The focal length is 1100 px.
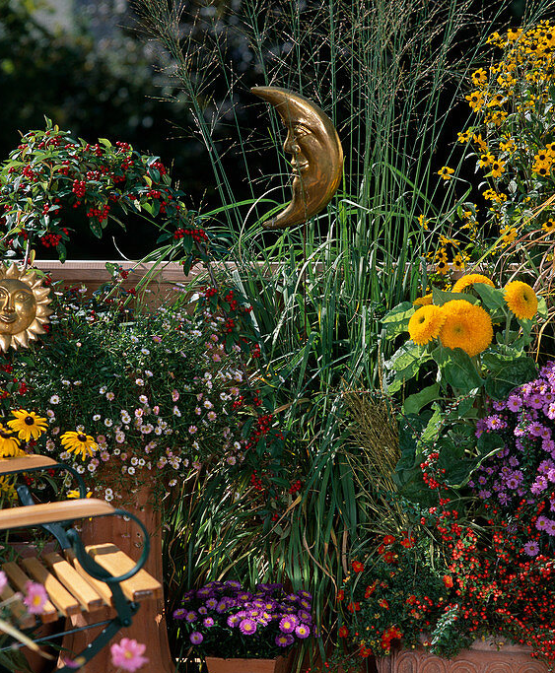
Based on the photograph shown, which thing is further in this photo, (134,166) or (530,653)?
(134,166)

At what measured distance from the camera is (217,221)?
3601mm

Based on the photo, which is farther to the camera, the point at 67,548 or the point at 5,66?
the point at 5,66

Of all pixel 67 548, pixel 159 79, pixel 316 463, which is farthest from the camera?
pixel 159 79

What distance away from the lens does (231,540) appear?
122 inches

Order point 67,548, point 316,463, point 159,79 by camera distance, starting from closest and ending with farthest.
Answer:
point 67,548 → point 316,463 → point 159,79

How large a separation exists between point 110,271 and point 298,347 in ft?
1.91

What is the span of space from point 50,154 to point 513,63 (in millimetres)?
1475

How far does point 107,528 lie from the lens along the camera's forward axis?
2.87 meters

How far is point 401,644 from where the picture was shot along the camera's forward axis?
2.76 meters

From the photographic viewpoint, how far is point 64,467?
2.46m

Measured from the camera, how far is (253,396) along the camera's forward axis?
2971 millimetres

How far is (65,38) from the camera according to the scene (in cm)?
1180

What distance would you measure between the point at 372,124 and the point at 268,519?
140 centimetres

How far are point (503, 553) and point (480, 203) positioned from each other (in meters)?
3.98

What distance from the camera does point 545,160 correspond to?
3266 mm

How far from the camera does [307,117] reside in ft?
10.2

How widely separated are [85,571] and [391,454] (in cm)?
94

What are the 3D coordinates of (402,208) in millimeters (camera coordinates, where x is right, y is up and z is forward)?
(365, 374, 3213)

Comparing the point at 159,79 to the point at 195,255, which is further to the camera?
the point at 159,79

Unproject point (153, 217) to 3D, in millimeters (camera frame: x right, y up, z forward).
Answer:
(-370, 356, 3302)

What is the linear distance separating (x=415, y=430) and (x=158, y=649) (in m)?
0.88

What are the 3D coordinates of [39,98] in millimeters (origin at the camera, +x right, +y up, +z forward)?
(-2194, 2204, 10259)
